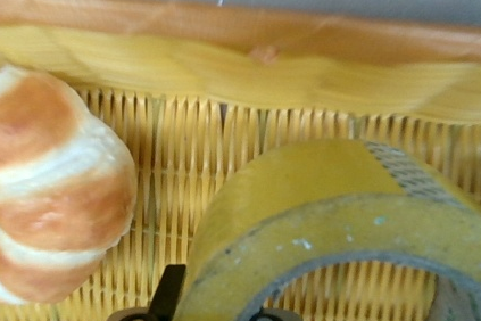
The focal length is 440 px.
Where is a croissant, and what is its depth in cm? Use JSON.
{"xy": [41, 188], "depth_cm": 15.2}
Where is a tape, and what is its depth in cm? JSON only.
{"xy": [371, 239], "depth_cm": 10.1}
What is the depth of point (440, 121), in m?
0.189
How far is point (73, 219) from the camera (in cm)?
15.5
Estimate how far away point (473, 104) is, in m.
0.165
